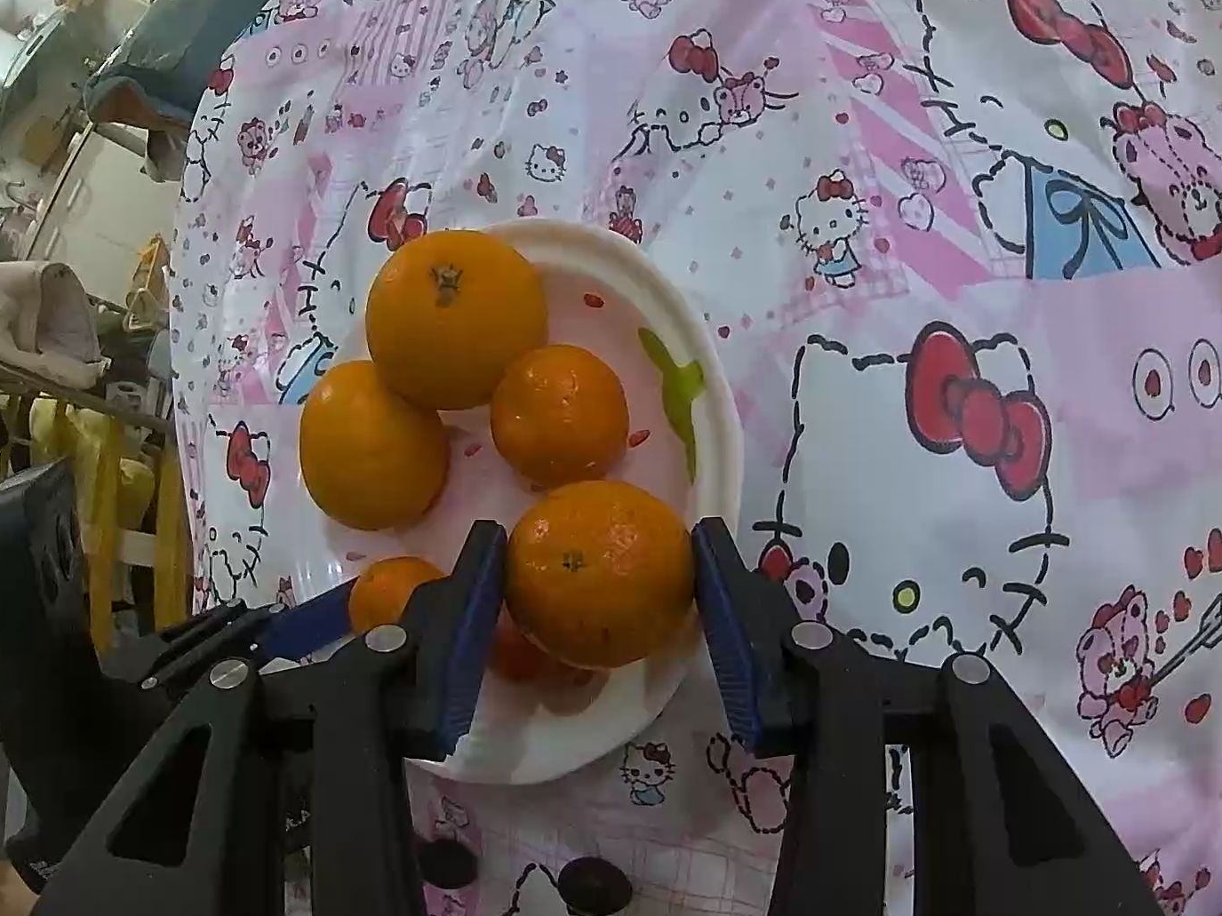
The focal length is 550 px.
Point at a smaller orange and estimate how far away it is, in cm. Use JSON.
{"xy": [558, 403], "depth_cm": 15.2}
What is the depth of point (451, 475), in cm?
20.7
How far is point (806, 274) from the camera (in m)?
0.146
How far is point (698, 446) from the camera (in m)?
0.144
